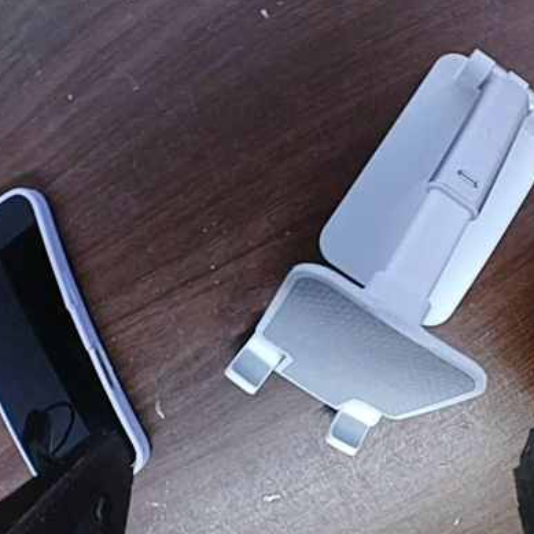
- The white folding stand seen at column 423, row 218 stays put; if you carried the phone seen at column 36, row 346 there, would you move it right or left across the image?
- right
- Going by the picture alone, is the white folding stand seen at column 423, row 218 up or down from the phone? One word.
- up
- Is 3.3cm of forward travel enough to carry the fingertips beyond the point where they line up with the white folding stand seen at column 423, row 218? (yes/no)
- no
